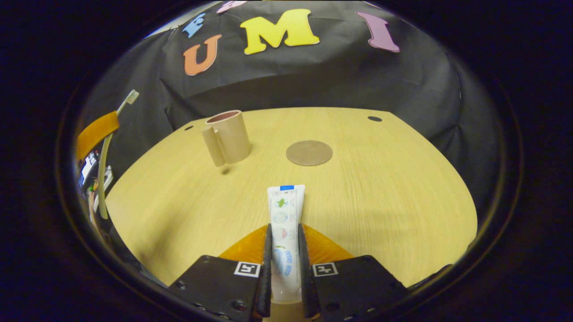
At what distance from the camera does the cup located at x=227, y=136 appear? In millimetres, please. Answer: It's 253 mm away.
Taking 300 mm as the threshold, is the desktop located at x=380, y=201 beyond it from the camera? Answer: no
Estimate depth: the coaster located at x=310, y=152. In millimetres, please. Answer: It's about 279 mm away.
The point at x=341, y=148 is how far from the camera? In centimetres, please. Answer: Roughly 28 cm from the viewpoint.
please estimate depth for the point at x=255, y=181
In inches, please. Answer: Maybe 9 in.
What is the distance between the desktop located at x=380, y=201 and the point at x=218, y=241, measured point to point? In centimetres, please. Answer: 23 cm or so.
